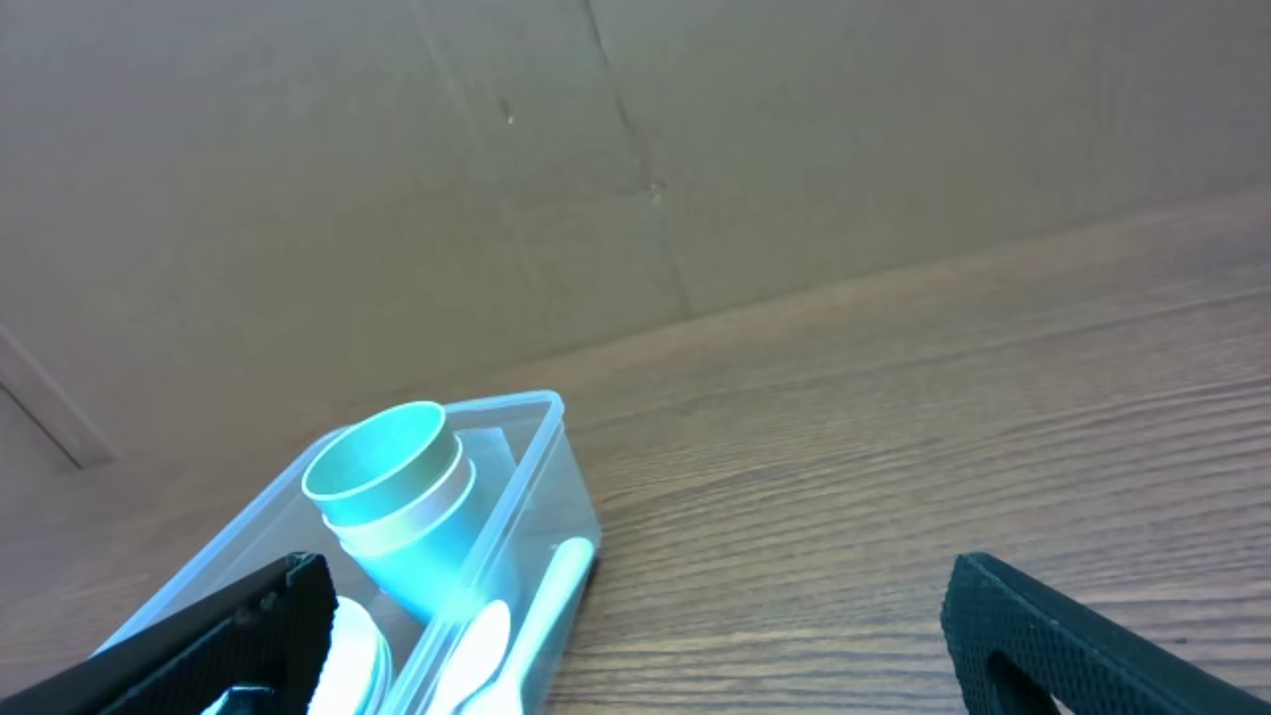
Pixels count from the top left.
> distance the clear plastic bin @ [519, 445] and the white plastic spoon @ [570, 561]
7.3 cm
